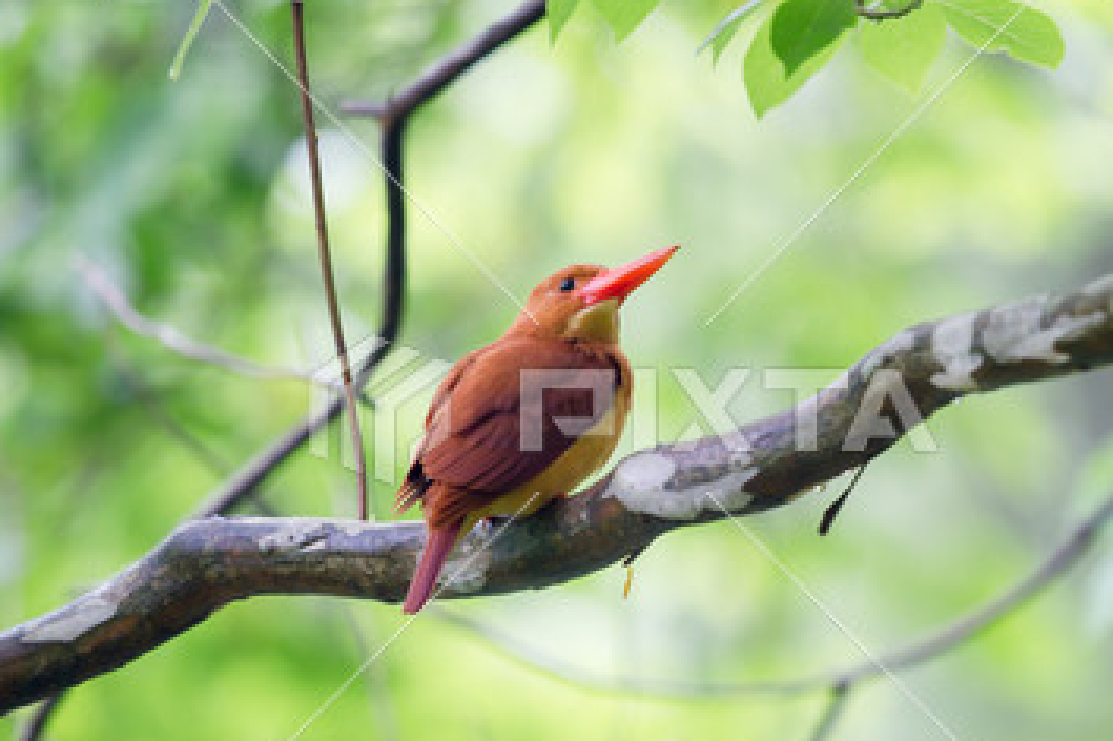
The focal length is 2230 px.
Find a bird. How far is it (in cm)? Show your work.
Location: (524, 411)
Edge pixels: (405, 613), (670, 247)
Apparent size = sqrt((670 - 405)^2 + (613 - 247)^2) = 452 px
True size: about 25.0 cm
Distance from the camera = focal length * true size / apparent size = 2230 * 25.0 / 452 = 123.3 cm
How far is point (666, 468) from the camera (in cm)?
108.9
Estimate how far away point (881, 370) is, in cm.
101.1
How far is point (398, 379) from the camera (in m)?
1.45
